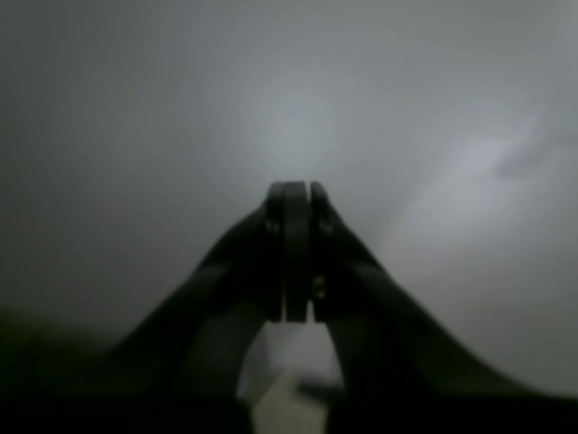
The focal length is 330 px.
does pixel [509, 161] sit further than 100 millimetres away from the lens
Yes.
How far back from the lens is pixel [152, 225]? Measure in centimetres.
I'd estimate 22 centimetres.
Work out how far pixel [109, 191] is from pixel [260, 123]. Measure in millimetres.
Around 118 millimetres.
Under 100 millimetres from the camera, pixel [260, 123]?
No.
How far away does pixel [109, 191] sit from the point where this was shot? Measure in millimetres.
Around 234 millimetres.
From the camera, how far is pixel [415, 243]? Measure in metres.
Roughly 0.19 metres.
